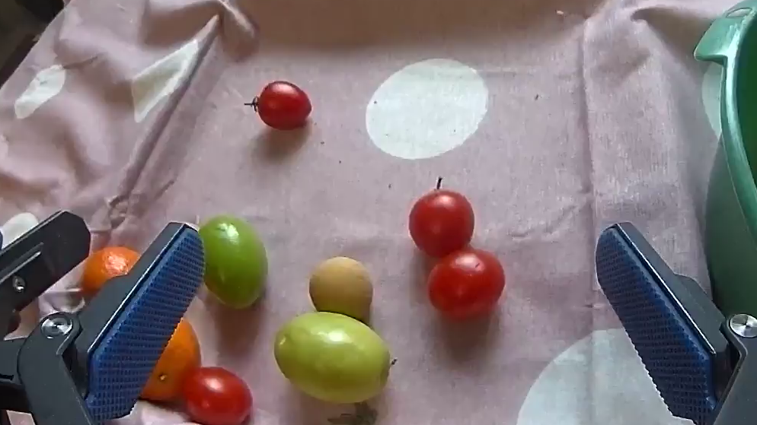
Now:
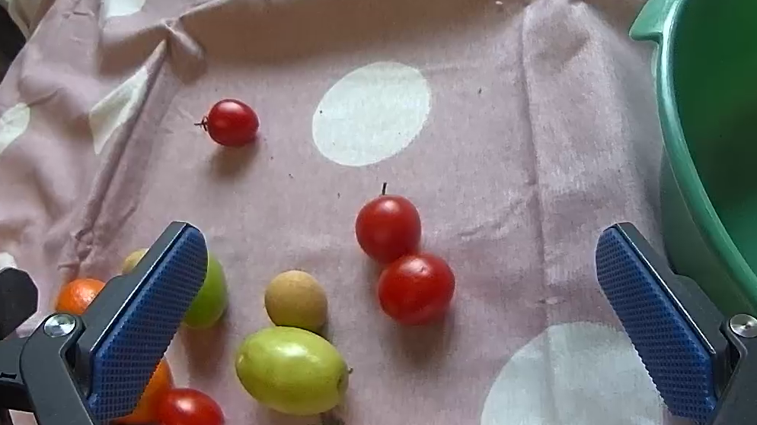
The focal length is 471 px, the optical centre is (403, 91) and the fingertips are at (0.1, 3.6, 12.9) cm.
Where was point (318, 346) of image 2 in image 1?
[363, 334]
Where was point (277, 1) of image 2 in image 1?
out of view
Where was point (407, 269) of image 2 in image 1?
[461, 264]
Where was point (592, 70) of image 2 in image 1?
[651, 86]
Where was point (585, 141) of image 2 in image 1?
[641, 154]
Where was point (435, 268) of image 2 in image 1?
[488, 265]
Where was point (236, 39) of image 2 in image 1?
[291, 22]
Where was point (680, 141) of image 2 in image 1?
[744, 155]
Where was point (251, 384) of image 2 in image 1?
[290, 367]
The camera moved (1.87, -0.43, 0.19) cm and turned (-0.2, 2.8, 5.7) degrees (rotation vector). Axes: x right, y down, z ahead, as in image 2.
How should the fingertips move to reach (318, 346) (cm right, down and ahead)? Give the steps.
Match in image 1: (363, 334)
Lens distortion: too large to triangulate
Depth by eye ≈ 15.3 cm
Right of the camera ≈ -3.1 cm
Down from the camera ≈ 9.4 cm
From the fingertips = (right, down, depth) − fingertips = (-3.1, 9.4, 15.3) − (0.1, 3.6, 12.9) = (-3.2, 5.8, 2.4) cm
If I closed now, would that point be between the fingertips? no
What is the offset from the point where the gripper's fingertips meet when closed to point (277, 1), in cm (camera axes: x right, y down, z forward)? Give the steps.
Match in image 1: out of view, so can't triangulate
Depth by eye ≈ 30.2 cm
Right of the camera ≈ -8.4 cm
Down from the camera ≈ -6.0 cm
From the fingertips = (right, down, depth) − fingertips = (-8.4, -6.0, 30.2) − (0.1, 3.6, 12.9) = (-8.5, -9.6, 17.3) cm
If I closed now, would that point be between the fingertips? no
